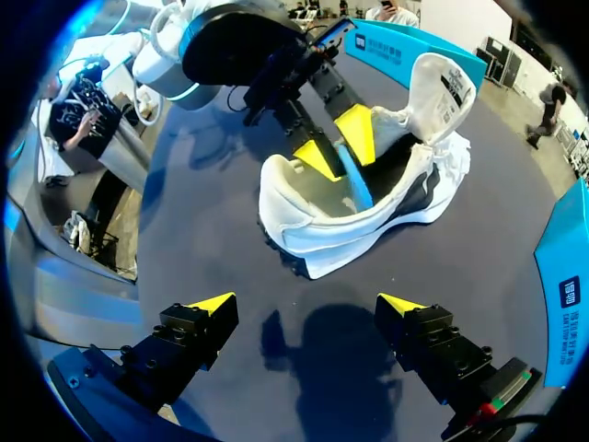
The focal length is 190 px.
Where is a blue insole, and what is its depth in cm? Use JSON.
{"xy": [356, 180], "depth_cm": 12.6}
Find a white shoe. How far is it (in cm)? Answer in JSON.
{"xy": [368, 222], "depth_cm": 13.3}
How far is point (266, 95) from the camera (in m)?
0.133
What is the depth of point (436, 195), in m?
0.171
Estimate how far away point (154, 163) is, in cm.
33.2
